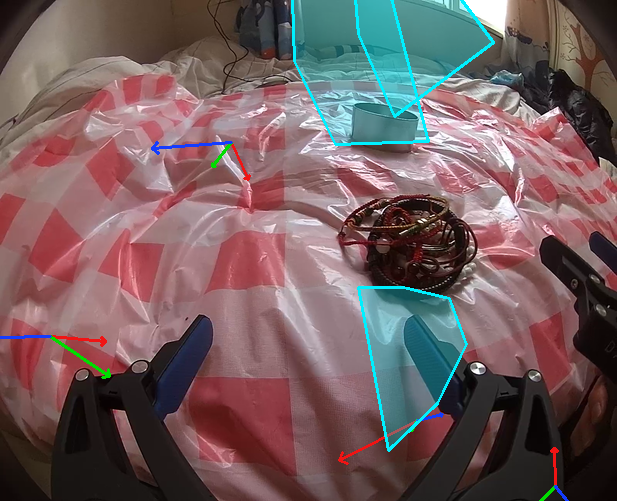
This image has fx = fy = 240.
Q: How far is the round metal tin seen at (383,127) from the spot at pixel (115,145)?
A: 33.2 cm
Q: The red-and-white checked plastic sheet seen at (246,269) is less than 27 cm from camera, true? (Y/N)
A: Y
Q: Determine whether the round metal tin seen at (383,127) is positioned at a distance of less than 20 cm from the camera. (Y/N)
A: N
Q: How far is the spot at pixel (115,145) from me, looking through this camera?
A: 18.6 cm
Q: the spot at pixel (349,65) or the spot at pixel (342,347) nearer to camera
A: the spot at pixel (342,347)
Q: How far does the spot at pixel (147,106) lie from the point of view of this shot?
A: 30.3 cm
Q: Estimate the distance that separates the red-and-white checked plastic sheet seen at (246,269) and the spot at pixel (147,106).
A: 40.5 cm
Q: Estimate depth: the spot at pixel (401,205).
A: 17.1 cm
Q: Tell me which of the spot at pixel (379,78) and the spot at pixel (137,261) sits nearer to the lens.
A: the spot at pixel (137,261)
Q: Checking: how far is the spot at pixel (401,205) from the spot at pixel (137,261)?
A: 22.0 cm
